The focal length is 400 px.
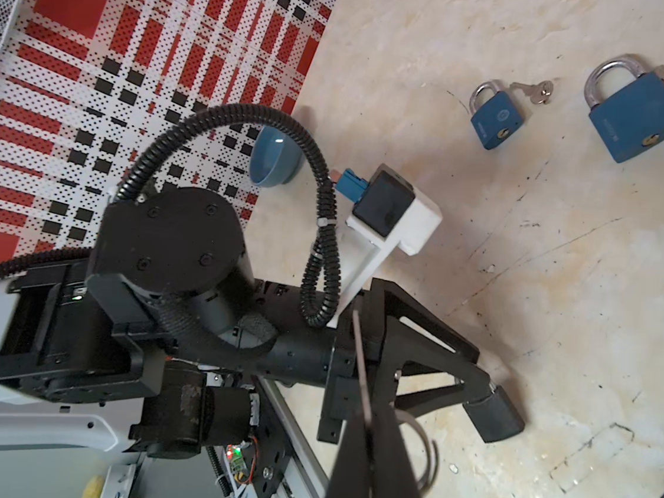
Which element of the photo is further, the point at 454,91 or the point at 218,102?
the point at 218,102

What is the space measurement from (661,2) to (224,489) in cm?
66.2

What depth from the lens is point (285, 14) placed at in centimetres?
70.3

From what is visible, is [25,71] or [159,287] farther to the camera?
[25,71]

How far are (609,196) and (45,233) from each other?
747 millimetres

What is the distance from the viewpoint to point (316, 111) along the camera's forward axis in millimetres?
623

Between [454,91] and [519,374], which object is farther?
[454,91]

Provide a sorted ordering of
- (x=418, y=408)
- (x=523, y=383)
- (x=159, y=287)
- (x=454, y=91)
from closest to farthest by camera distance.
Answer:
1. (x=159, y=287)
2. (x=418, y=408)
3. (x=523, y=383)
4. (x=454, y=91)

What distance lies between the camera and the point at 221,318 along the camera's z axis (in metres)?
0.211

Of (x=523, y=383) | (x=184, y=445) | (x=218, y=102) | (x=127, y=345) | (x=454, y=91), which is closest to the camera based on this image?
(x=127, y=345)

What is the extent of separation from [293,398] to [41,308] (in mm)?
305

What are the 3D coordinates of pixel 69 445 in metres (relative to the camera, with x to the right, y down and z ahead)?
(-0.240, 0.166, 0.407)

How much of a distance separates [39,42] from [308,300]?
1.943 feet

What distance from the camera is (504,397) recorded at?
272 mm

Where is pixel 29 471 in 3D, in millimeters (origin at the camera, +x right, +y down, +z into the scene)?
(-523, 357, 781)

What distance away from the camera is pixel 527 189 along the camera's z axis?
300 millimetres

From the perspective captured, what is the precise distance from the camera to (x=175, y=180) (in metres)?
0.715

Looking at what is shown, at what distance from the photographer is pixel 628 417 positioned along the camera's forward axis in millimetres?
223

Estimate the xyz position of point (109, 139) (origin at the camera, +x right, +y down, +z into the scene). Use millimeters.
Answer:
(-349, -166, 648)

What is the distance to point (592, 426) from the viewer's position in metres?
0.236

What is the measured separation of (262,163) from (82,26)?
31.2 centimetres

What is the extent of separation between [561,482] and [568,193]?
0.176 m

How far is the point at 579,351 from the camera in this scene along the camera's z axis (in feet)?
0.817
